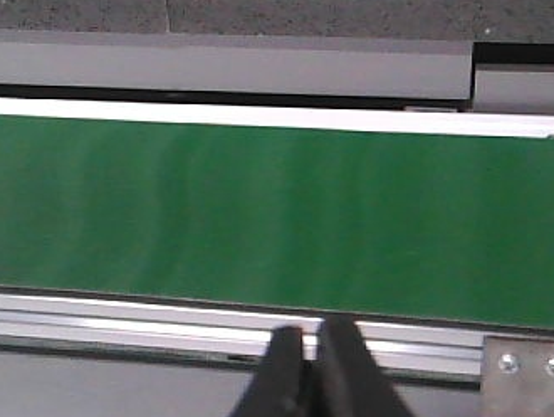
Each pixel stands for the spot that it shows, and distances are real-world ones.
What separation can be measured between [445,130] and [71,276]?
336 millimetres

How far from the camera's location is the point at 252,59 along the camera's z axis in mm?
619

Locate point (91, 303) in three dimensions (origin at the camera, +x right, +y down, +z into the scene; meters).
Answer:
(-0.070, 0.036, 0.319)

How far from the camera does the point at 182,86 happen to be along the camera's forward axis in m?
0.641

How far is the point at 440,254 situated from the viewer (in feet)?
1.086

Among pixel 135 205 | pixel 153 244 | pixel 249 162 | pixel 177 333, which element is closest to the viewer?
pixel 177 333

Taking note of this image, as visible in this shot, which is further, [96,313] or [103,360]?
[103,360]

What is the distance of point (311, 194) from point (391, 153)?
0.054 metres

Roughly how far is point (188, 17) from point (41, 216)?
0.891 ft

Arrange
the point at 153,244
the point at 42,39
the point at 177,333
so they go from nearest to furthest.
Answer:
the point at 177,333 < the point at 153,244 < the point at 42,39

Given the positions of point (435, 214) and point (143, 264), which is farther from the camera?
point (435, 214)

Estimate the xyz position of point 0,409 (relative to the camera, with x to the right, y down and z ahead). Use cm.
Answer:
(-12.0, 8.7, 37.4)

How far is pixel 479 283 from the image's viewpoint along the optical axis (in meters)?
0.314

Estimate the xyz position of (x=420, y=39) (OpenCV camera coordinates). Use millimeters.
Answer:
(102, -120, 580)

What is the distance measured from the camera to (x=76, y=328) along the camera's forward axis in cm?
32.7

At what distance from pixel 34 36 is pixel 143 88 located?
90 millimetres

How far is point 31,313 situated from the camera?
331mm

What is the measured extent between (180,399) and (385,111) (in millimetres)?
320

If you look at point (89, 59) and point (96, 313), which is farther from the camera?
point (89, 59)

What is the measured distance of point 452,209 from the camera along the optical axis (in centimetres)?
36.0

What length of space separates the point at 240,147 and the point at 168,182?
0.047 m

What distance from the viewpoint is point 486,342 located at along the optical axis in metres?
0.293

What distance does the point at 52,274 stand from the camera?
33.3 cm
